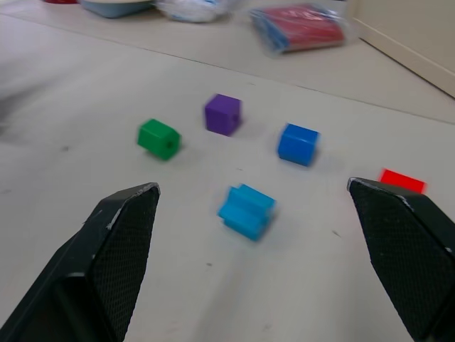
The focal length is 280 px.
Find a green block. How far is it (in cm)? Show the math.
Pixel: (158, 138)
Endpoints: (140, 127), (177, 150)
Size in pixels = sqrt((177 - 140)**2 + (150 - 127)**2) = 44 px
Physical size ~ 3.9 cm
Distance = focal length * physical size / size in pixels = 280 * 3.9 / 44 = 24.8 cm
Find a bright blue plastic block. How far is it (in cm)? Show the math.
Pixel: (247, 209)
Endpoints: (226, 200), (268, 222)
Size in pixels = sqrt((268 - 226)**2 + (222 - 200)**2) = 47 px
Physical size ~ 3.3 cm
Distance = focal length * physical size / size in pixels = 280 * 3.3 / 47 = 19.7 cm
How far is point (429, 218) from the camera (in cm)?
6.6
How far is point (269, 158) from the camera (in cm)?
25.9
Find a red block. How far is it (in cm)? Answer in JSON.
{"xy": [397, 178], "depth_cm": 19.5}
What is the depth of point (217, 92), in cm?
34.4
